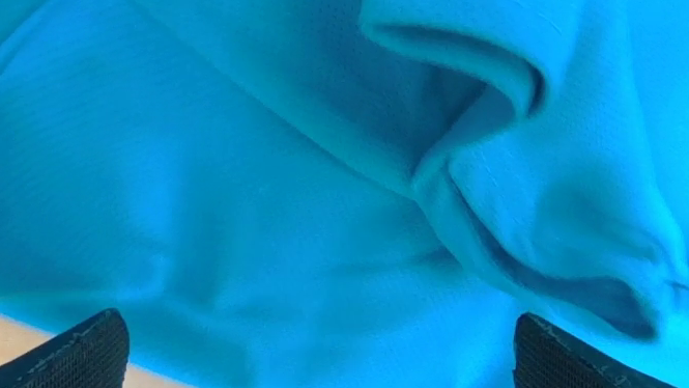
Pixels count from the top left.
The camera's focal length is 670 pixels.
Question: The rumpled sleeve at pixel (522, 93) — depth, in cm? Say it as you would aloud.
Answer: Fourteen centimetres.

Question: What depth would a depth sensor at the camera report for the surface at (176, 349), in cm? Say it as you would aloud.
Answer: Seventeen centimetres.

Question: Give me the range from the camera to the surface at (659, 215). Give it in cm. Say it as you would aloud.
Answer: Eighteen centimetres.

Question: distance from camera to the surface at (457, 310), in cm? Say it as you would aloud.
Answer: Nineteen centimetres.

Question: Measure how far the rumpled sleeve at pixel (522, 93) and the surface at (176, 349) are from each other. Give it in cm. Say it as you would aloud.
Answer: Eleven centimetres.

